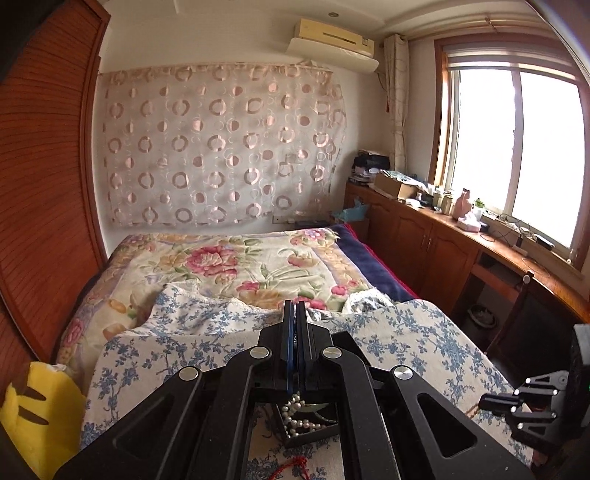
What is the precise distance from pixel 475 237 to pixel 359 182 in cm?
131.1

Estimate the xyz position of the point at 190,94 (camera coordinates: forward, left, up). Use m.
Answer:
(1.417, 0.869, 1.314)

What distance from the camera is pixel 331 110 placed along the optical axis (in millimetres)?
1845

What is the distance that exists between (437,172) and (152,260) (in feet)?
7.291

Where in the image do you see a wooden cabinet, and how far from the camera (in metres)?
(443, 255), 1.255 metres

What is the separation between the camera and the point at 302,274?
1.058 m

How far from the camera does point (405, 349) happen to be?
0.340m

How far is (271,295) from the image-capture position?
0.894 metres

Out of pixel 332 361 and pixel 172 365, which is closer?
pixel 332 361

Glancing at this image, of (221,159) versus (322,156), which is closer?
(221,159)

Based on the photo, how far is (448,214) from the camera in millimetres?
1442

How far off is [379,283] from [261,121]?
1617mm

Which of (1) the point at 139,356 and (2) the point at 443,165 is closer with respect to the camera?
(1) the point at 139,356

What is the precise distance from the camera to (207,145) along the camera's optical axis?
1680 millimetres

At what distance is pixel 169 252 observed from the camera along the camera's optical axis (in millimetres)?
1114

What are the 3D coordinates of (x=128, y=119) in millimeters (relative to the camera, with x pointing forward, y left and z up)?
(1301, 1421, 1124)

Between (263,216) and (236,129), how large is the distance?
0.865 metres

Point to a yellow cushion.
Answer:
(33,410)

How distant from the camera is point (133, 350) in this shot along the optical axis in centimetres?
28.0
